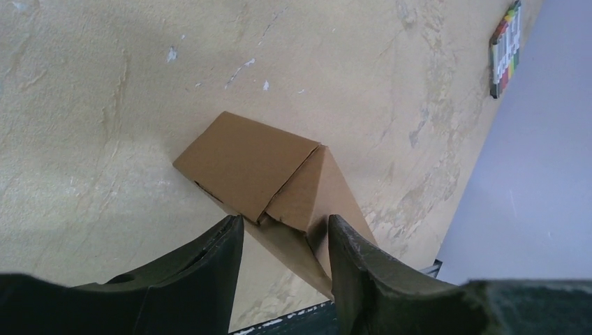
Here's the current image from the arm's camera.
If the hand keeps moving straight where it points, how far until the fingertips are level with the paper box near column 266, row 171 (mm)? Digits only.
22

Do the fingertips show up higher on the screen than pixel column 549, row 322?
yes

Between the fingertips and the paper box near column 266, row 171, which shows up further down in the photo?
the fingertips

